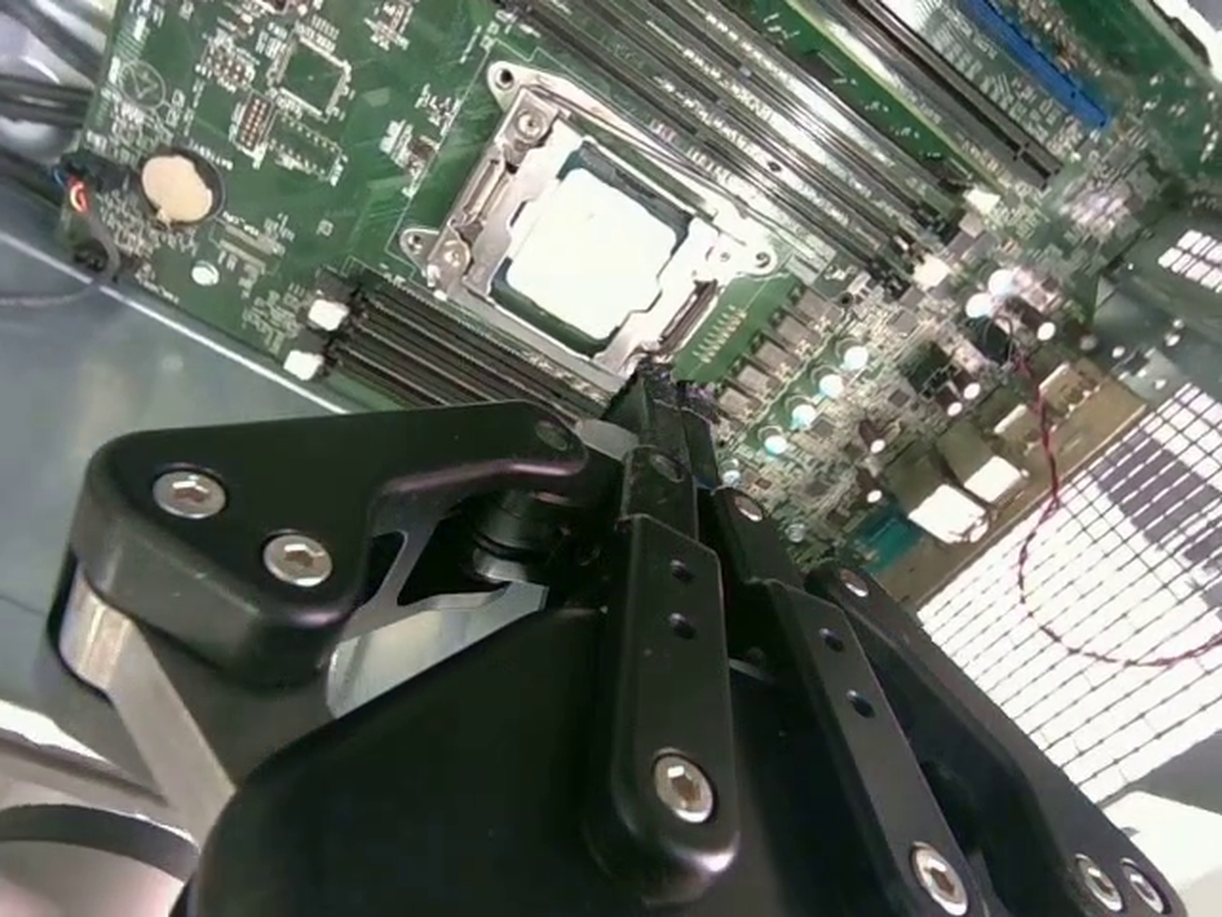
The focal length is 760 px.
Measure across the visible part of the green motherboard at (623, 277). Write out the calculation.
Actual span ≈ 31.1 cm
Endpoints: (136, 277), (1098, 277)
Span in the image = 1098 - 136 = 962 px
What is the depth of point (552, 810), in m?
0.063
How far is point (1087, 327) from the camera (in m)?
0.250
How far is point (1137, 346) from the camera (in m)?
0.238
